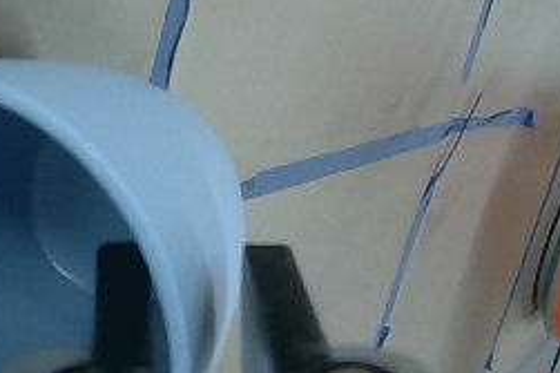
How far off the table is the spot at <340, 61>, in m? 0.000
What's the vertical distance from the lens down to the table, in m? 0.153
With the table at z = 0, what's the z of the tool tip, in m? 0.083
